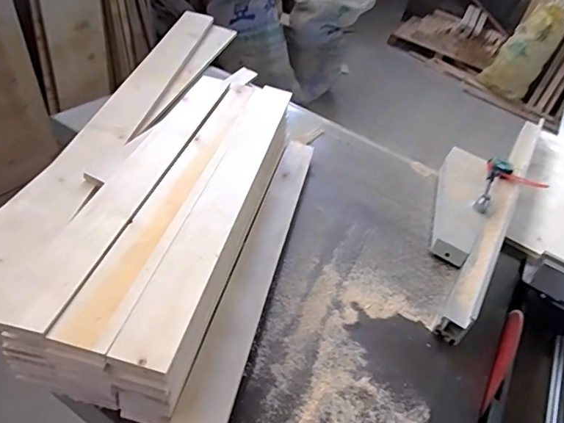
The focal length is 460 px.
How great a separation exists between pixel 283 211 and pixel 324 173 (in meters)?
0.225

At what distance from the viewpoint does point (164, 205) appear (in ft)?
2.258

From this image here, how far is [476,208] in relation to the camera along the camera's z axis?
40.89 inches

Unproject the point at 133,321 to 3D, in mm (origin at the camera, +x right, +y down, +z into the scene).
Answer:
(-172, 127, 538)

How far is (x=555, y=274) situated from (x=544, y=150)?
586mm

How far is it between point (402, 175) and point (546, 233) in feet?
1.166

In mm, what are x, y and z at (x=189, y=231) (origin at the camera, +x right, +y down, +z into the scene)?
(-132, 29, 664)

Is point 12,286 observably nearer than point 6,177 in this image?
Yes

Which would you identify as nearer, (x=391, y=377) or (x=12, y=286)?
(x=12, y=286)

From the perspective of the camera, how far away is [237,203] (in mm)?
728

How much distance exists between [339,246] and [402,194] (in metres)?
0.272

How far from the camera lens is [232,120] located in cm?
90.4

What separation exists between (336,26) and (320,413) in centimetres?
180.5

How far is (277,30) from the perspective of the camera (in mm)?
1923

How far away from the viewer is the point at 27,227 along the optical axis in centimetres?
75.9

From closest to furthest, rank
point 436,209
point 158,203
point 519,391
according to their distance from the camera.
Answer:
point 158,203 → point 519,391 → point 436,209

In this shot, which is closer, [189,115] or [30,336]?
[30,336]

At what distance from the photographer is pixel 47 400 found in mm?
1128

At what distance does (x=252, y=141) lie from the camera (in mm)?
875

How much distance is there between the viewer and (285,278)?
83.3 cm

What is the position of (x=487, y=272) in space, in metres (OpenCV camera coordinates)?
(0.378, 0.113, 0.847)

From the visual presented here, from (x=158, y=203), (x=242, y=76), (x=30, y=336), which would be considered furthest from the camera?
(x=242, y=76)

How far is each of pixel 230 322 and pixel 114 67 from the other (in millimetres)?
1115
